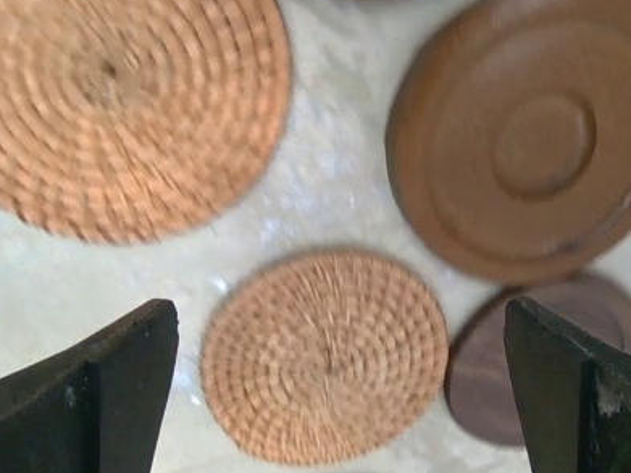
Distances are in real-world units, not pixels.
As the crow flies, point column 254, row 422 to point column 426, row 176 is 0.117 metres.
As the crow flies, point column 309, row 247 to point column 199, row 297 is 0.043 metres.
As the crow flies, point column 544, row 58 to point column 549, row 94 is 0.013 metres.
